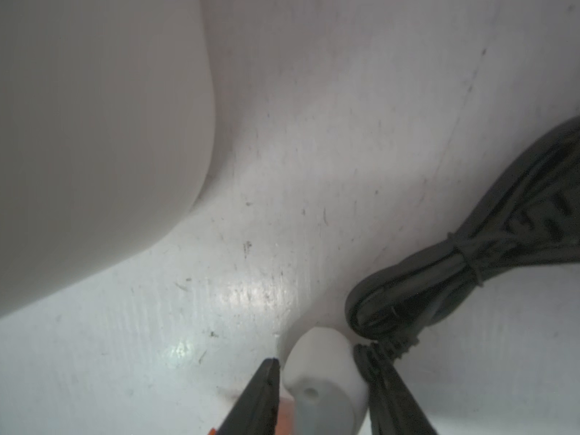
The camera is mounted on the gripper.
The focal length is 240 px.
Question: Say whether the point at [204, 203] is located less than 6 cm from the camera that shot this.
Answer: No

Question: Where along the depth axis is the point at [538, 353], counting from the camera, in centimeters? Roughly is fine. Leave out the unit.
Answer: 9

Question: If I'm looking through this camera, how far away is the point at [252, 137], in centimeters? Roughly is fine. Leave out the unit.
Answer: 9

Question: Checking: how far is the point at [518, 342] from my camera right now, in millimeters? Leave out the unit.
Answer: 87

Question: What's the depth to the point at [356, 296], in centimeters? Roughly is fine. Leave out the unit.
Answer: 9

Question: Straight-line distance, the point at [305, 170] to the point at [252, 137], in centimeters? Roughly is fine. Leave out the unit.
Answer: 2

